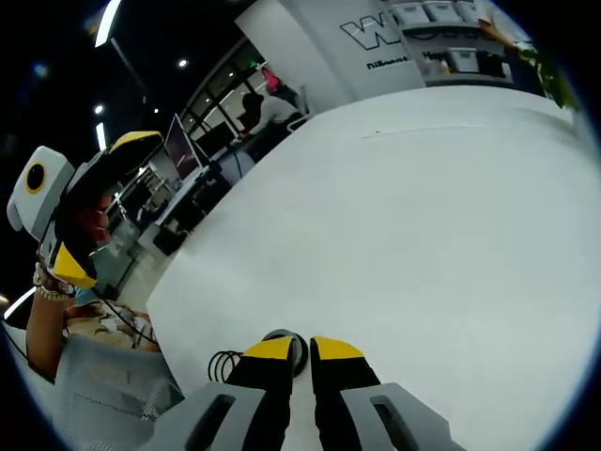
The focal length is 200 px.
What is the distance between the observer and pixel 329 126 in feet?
2.070

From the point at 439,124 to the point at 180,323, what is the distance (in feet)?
2.026

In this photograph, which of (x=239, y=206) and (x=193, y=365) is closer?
(x=193, y=365)

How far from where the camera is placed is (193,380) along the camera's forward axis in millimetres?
169

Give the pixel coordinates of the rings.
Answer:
[223,363]

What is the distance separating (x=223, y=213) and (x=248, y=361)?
0.482 metres

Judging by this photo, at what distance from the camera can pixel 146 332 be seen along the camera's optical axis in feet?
1.720

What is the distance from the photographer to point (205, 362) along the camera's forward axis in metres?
0.183

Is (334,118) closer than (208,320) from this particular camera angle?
No

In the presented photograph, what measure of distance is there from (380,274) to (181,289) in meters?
0.360

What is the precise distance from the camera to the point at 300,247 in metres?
0.243

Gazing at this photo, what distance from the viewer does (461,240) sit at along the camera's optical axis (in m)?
0.137

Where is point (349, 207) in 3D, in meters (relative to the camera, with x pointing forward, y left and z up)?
(0.250, -0.060, 0.041)

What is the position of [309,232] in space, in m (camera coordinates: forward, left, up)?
(0.255, -0.008, 0.008)

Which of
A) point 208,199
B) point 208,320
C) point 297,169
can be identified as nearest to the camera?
point 208,320

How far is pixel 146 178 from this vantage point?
3.689 metres

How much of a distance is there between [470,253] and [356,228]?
0.414 ft

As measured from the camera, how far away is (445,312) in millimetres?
110
